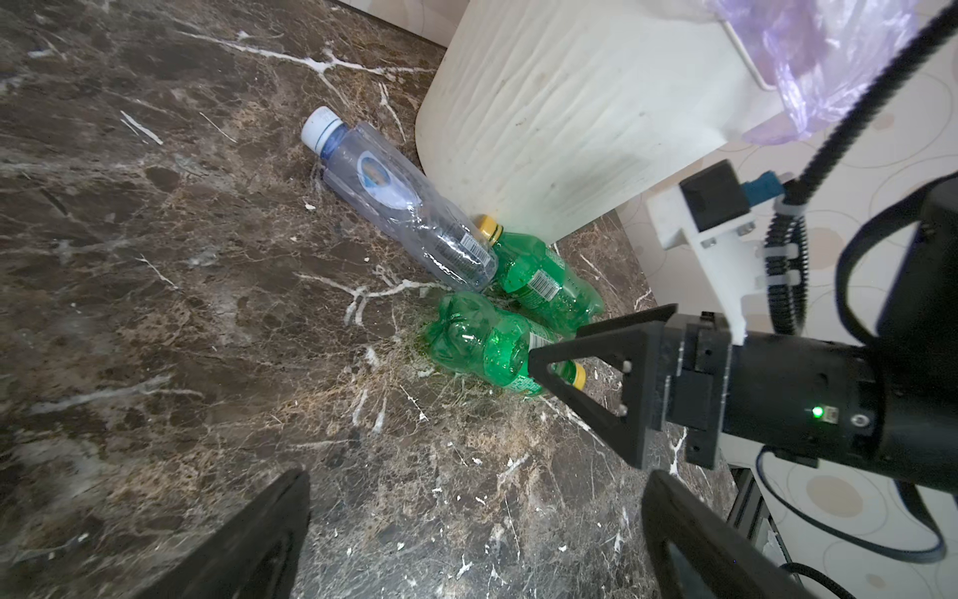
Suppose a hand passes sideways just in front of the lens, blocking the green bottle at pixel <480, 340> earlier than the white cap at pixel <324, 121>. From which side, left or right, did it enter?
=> right
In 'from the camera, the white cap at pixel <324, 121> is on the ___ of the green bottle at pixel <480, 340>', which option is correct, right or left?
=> left
